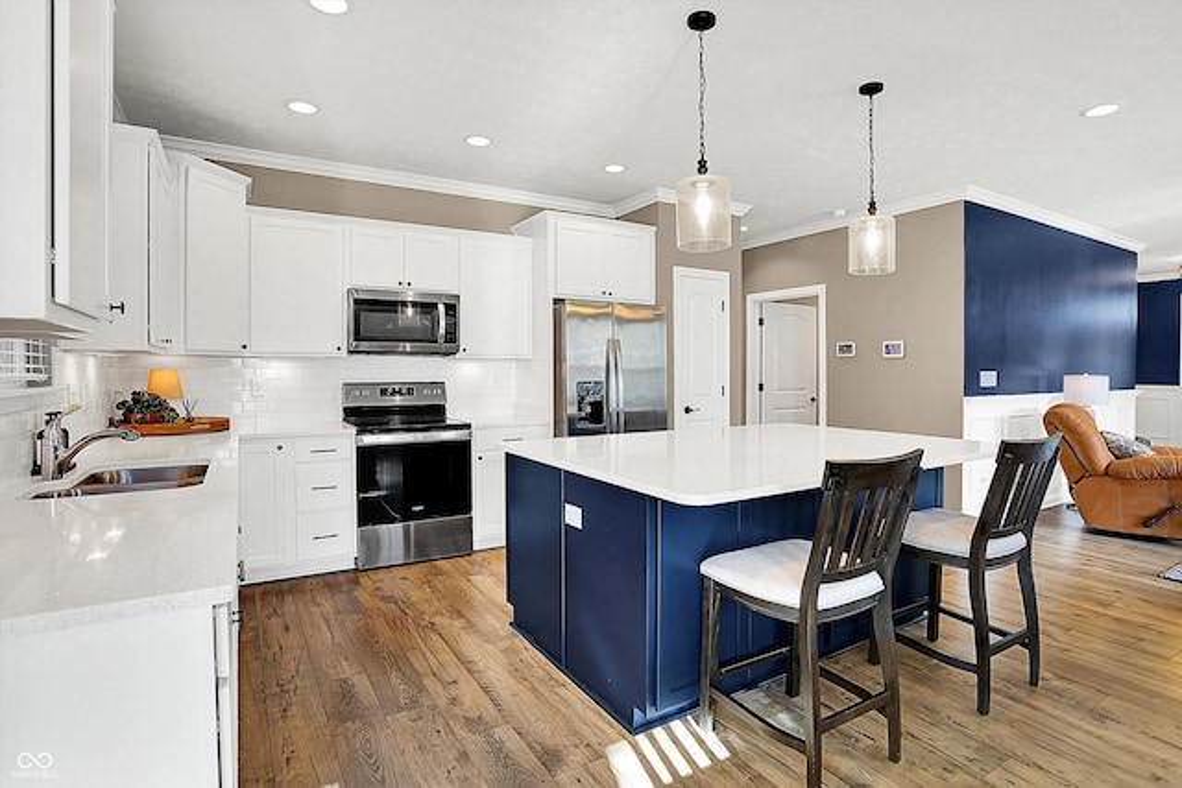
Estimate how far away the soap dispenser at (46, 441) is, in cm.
219.7
